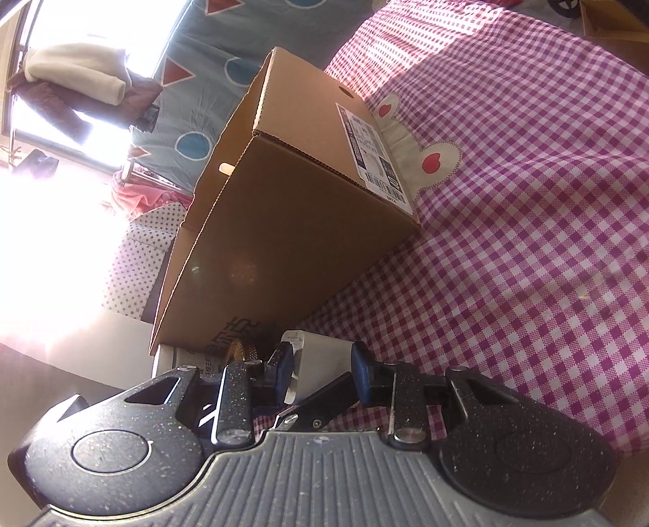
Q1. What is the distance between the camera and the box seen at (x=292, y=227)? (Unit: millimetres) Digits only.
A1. 161

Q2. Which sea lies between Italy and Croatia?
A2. The Adriatic Sea

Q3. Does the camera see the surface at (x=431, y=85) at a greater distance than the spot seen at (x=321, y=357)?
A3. yes

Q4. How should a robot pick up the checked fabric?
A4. Pinch a loose fold gently and lift slowly so the fabric doesn't snag or tear.

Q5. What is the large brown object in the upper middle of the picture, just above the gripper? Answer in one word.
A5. Box

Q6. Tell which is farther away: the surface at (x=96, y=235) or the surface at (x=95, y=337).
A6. surface at (x=96, y=235)

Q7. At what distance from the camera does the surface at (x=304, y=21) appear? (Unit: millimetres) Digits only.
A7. 1022

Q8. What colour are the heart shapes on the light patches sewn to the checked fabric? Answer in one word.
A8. Red

